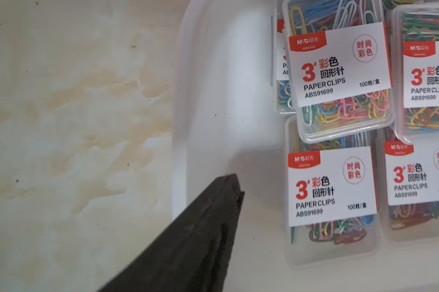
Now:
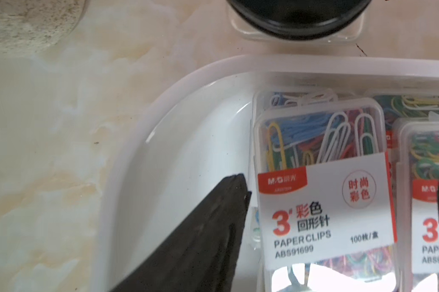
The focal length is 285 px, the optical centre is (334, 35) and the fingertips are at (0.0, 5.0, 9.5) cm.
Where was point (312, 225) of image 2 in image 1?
[331, 73]
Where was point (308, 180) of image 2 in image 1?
[327, 41]
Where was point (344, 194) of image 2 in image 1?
[354, 51]
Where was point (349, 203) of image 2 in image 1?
[357, 58]
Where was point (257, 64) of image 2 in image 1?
out of view
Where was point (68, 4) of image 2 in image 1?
out of view
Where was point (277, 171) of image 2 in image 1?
[304, 34]
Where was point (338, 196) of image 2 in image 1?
[349, 53]
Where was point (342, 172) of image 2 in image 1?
[352, 36]
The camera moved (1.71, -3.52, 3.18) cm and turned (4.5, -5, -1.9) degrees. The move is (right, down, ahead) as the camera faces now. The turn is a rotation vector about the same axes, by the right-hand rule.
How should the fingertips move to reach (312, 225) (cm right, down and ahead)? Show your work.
Match in image 1: (331, 73)
Lens distortion: small
With the camera's turn undone = (331, 73) rotated by (-4.5, 5, 1.9) degrees = (354, 97)
Parallax in y = 97 - 225 = -128 px
Pixels from centre = 97 - 35 = 62 px
Depth = (focal length * move down - pixels from centre * move ahead) / parallax = (285 * (-3.52) - 62 * 3.18) / (-128) = (-1003.2 - 197.16) / (-128) = -1200.36 / (-128) = 9.4 cm
Right of the camera ≈ -0.7 cm
Down from the camera ≈ 5.9 cm
From the fingertips = (right, down, depth) - fingertips = (-0.7, 5.9, 9.4) - (0.0, 5.0, 9.5) = (-0.7, 0.9, -0.1) cm
If I closed now, would that point be between the fingertips? yes
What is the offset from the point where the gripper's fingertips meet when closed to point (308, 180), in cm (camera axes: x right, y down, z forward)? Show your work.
Match in image 1: (327, 41)
Lens distortion: small
With the camera's turn undone = (327, 41) rotated by (-4.5, 5, 1.9) degrees = (351, 64)
Parallax in y = 64 - 180 = -116 px
Pixels from centre = 64 - 35 = 29 px
Depth = (focal length * move down - pixels from centre * move ahead) / parallax = (285 * (-3.52) - 29 * 3.18) / (-116) = (-1003.2 - 92.22) / (-116) = -1095.42 / (-116) = 9.4 cm
Right of the camera ≈ -0.9 cm
Down from the camera ≈ 4.5 cm
From the fingertips = (right, down, depth) - fingertips = (-0.9, 4.5, 9.4) - (0.0, 5.0, 9.5) = (-0.9, -0.5, -0.1) cm
If I closed now, would that point be between the fingertips? yes
